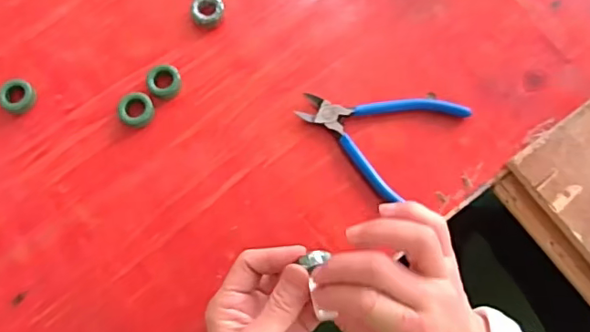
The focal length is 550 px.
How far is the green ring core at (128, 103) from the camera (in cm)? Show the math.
Opposite edges: (117, 109), (154, 109)
Physical size ≈ 3.4 cm
Size in pixels = 154 − 117 = 37 px
Distance = focal length × physical size / size in pixels = 550 × 3.4 / 37 = 50.5 cm
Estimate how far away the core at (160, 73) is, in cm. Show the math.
Opposite edges: (145, 81), (181, 81)
Physical size ≈ 3.3 cm
Size in pixels = 181 − 145 = 36 px
Distance = focal length × physical size / size in pixels = 550 × 3.3 / 36 = 50.4 cm
